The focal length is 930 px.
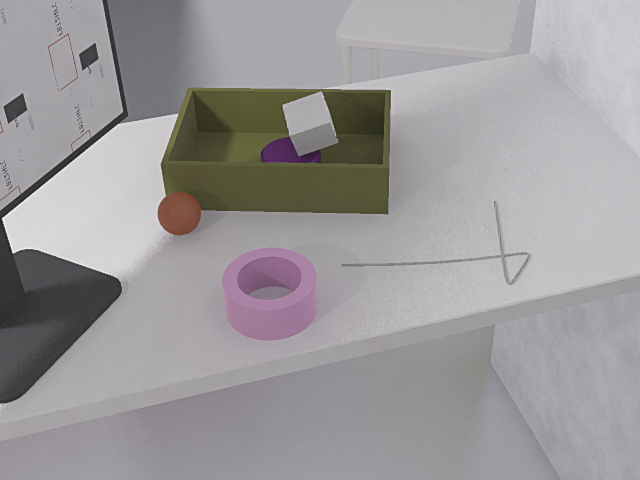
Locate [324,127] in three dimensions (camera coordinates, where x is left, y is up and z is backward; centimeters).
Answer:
(-0.6, 15.2, -125.7)

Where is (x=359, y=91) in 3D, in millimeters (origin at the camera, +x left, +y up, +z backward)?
(-57, 216, -1351)

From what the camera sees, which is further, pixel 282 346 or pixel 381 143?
pixel 381 143

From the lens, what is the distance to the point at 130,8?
356.4 centimetres

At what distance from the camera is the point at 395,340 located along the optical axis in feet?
3.553

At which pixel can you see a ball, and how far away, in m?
(179,213), 1.184 m

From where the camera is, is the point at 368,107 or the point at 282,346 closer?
the point at 282,346

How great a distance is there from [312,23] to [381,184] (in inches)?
91.54

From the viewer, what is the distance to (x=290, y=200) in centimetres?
124.2

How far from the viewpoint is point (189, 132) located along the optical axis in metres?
1.352

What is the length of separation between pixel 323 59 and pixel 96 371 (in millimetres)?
2315

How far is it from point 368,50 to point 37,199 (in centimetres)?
212.0

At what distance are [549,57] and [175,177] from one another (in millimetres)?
682

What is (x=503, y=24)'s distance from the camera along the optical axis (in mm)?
2362

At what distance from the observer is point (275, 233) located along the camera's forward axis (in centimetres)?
121.9

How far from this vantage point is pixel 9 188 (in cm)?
102.0

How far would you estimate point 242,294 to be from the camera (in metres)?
1.058

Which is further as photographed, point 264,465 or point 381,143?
point 264,465
